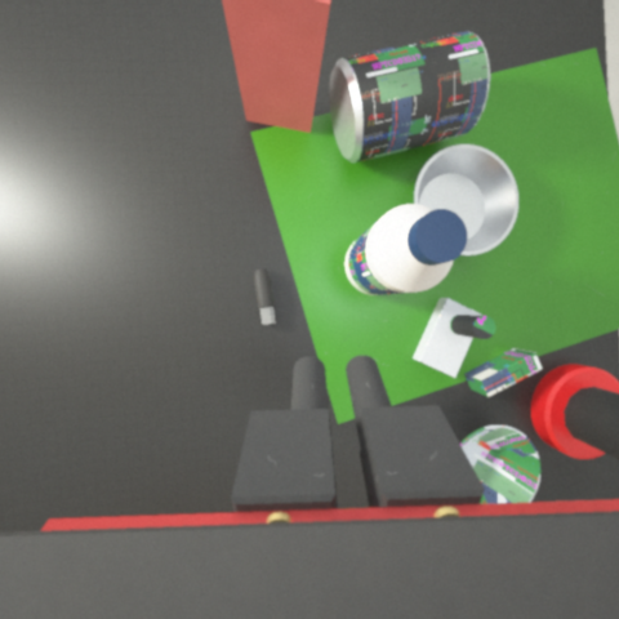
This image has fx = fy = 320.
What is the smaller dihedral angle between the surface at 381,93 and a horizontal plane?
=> 15°
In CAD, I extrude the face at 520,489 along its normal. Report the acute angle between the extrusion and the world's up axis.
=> 50°
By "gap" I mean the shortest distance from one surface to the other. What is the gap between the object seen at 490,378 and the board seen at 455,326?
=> 1.5 cm
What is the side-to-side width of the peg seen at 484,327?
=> 1.9 cm
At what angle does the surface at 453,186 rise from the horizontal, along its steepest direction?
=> 0°
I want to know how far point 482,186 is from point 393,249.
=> 17.3 cm
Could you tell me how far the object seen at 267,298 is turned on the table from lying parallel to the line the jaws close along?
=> 83°
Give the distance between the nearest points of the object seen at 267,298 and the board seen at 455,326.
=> 13.7 cm
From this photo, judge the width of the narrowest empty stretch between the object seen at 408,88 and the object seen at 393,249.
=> 5.7 cm
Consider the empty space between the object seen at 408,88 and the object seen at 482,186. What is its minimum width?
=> 0.7 cm
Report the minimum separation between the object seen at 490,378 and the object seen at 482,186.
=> 10.4 cm
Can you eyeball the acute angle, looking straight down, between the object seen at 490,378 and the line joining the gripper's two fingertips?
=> 24°
